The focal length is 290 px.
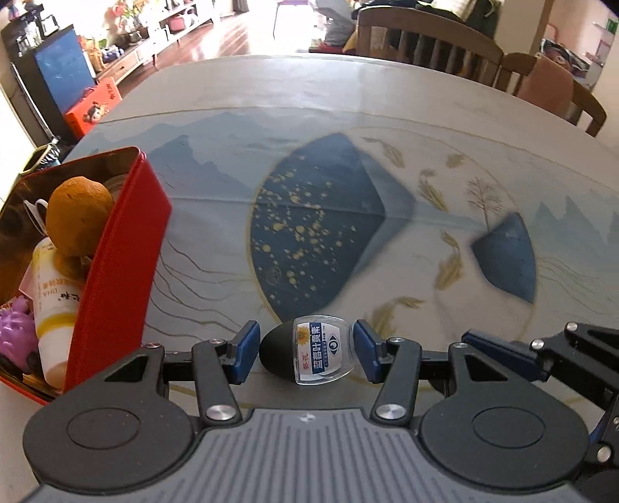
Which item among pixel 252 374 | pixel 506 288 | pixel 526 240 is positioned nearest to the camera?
pixel 252 374

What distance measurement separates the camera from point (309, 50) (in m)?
2.093

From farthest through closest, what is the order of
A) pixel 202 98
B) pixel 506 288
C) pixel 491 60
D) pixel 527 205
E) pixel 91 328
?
pixel 491 60 > pixel 202 98 > pixel 527 205 > pixel 506 288 > pixel 91 328

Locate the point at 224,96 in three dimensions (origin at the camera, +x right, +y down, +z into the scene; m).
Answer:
(-0.102, -0.202, 0.314)

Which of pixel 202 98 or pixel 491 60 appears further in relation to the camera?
pixel 491 60

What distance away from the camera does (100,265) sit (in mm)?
131

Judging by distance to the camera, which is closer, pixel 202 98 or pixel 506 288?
pixel 506 288

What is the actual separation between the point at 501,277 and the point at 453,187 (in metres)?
0.092

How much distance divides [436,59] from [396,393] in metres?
0.980

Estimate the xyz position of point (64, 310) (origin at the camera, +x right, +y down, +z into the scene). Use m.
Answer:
(-0.144, 0.031, 0.127)

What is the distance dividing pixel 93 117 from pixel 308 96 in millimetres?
2058

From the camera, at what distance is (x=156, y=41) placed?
1.998 meters

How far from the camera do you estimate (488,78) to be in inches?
24.07

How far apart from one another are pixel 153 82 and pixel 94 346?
1.445 ft

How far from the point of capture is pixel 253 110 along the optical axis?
29.2 cm

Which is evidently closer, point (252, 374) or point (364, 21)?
point (252, 374)

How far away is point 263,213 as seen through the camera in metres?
0.218

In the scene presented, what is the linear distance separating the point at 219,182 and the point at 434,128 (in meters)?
0.234

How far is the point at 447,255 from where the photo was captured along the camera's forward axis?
0.197m

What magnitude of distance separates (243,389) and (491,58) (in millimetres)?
964

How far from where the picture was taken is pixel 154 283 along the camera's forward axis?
189 mm

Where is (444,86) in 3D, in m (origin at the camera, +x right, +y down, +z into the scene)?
(0.203, -0.251, 0.335)

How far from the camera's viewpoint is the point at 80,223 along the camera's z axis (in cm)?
13.4
